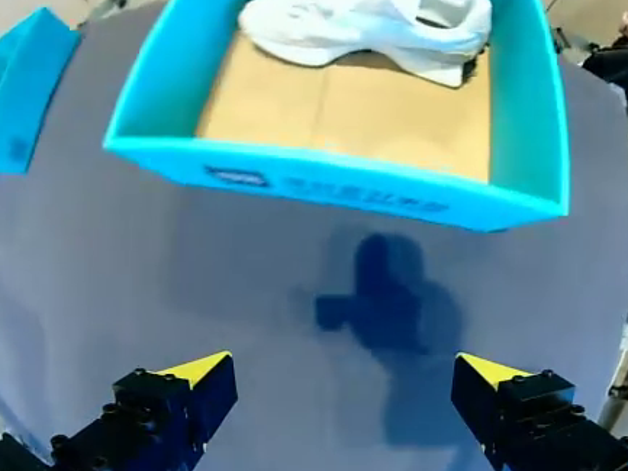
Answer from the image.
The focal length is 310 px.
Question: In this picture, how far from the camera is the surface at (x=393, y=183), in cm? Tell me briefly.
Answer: The distance between the lens and the surface at (x=393, y=183) is 19.9 centimetres.

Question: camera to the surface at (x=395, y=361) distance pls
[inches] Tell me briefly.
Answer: The distance between the lens and the surface at (x=395, y=361) is 12.0 inches.

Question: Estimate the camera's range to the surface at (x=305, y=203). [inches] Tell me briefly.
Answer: Seen from the camera, the surface at (x=305, y=203) lies at a depth of 12.9 inches.

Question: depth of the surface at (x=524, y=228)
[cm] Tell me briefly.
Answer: The camera sees the surface at (x=524, y=228) at a depth of 30.4 centimetres.

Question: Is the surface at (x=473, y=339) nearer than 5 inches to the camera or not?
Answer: nope

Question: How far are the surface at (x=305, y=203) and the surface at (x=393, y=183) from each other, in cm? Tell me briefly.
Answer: The Euclidean distance from the surface at (x=305, y=203) to the surface at (x=393, y=183) measures 14.3 centimetres.

